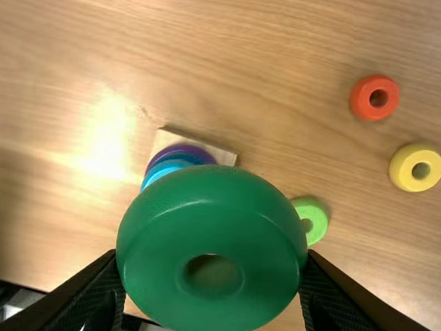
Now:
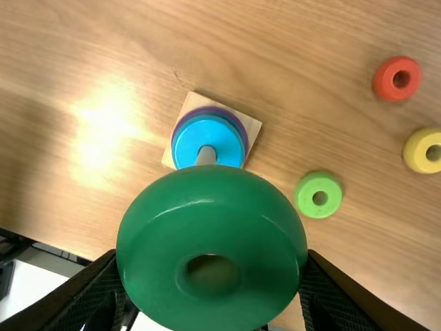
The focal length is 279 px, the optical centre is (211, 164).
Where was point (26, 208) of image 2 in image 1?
[9, 254]
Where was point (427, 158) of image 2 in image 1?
[414, 176]
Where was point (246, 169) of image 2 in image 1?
hidden
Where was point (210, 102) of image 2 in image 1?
[180, 139]
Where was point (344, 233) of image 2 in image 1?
[335, 256]
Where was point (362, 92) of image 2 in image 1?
[339, 113]
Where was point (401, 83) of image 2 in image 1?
[379, 102]
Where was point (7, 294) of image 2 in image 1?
out of view
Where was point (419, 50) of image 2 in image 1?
[396, 65]
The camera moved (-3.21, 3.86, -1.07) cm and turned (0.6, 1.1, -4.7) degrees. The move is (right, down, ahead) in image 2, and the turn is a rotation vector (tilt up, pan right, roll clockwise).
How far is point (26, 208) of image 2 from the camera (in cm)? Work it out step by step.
In image 1: (9, 254)
Lens distortion: small
Without the rotation = (9, 254) rotated by (-0.6, -1.1, 4.7) degrees = (-7, 241)
Shift in x = -7 − 26 = -33 px
Pixels from centre = -7 − 211 = -218 px
Depth = (focal length × move right − pixels from centre × move ahead) ÷ shift = (279 × (-3.21) − (-218) × (-1.07)) ÷ (-33) = (-895.59 − 233.26) ÷ (-33) = -1128.85 ÷ (-33) = 34.2 cm
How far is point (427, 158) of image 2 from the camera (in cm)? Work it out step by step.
In image 1: (414, 176)
Lens distortion: small
Without the rotation = (414, 176) rotated by (-0.6, -1.1, 4.7) degrees = (404, 195)
Shift in y = 195 − 158 = 37 px
Pixels from centre = 195 − 164 = 31 px
Depth = (focal length × move down − pixels from centre × move ahead) ÷ shift = (279 × 3.86 − 31 × (-1.07)) ÷ 37 = (1076.94 − (-33.17)) ÷ 37 = 1110.11 ÷ 37 = 30.0 cm
